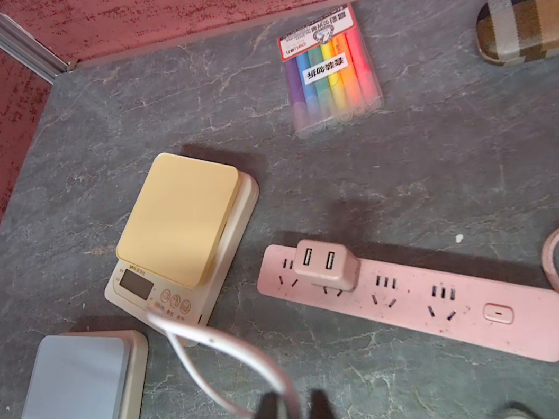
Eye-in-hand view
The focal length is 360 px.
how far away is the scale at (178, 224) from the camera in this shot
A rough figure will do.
38 centimeters
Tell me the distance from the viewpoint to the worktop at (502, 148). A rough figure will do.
31 centimeters
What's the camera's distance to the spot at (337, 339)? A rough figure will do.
31 centimeters
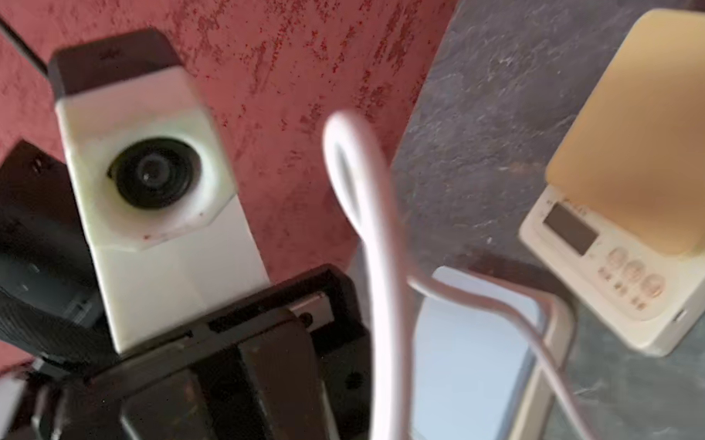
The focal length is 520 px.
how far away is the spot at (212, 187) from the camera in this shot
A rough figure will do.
12 centimeters
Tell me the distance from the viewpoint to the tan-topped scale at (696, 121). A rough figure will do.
30 centimeters
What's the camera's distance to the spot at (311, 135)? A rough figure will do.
68 centimeters
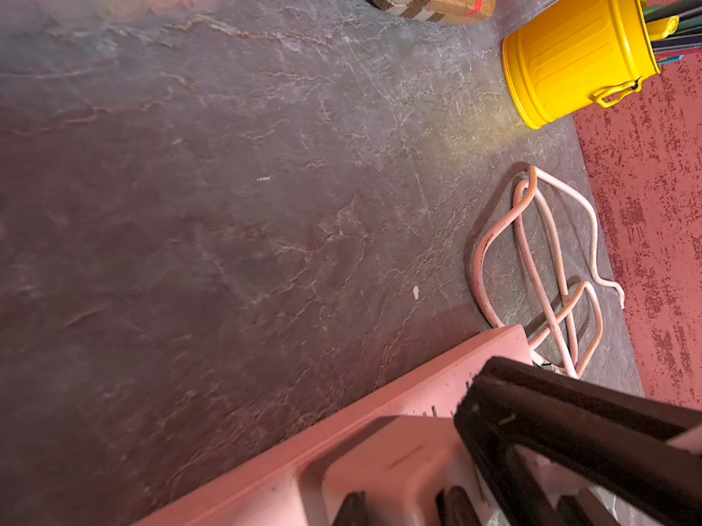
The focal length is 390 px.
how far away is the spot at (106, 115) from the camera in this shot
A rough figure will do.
13 centimeters
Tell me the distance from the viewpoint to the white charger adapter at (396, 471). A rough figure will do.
9 centimeters
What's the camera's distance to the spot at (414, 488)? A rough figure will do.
9 centimeters
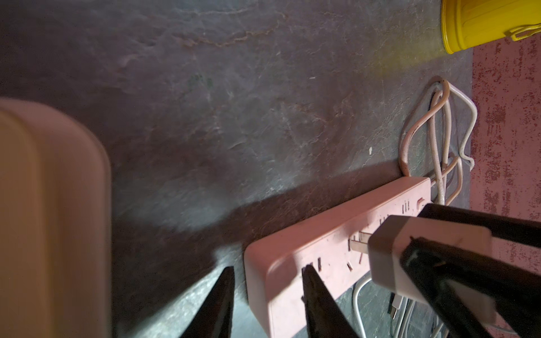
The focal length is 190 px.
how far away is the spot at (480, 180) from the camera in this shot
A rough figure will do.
51 centimeters
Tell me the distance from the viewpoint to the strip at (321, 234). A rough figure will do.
11 centimeters
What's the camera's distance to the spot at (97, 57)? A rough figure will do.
7 centimeters
